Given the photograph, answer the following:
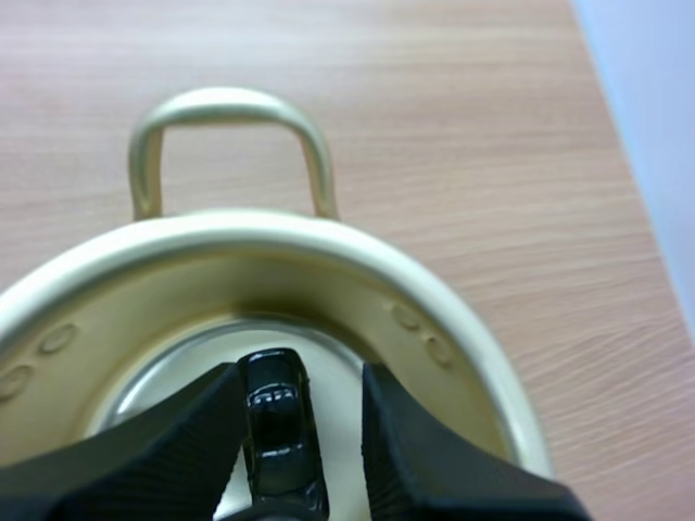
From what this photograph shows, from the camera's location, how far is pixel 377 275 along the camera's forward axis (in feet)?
0.404

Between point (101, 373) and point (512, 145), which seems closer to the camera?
point (101, 373)

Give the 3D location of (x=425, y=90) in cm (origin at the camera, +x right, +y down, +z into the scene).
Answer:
(4.0, -9.4, 22.7)

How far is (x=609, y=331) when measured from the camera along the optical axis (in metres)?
0.206

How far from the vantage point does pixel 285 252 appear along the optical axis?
12.3 cm

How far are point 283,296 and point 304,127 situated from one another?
0.091 meters

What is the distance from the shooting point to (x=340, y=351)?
0.586 ft

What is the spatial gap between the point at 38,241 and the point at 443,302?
0.164m

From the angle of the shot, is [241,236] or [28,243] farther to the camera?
[28,243]

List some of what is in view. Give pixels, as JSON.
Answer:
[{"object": "car", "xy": [277, 435]}]

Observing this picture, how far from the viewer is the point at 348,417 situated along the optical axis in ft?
0.567

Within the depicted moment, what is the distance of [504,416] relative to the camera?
0.118m

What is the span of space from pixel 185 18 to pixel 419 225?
0.158m

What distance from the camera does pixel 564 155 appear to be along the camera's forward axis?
0.760 ft

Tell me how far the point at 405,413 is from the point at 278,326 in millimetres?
101

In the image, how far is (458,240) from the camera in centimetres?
20.6

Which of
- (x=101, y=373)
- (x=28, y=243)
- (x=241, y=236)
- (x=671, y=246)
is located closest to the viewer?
(x=241, y=236)

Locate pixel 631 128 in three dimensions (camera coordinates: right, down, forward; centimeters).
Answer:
(15.2, -7.4, 22.6)
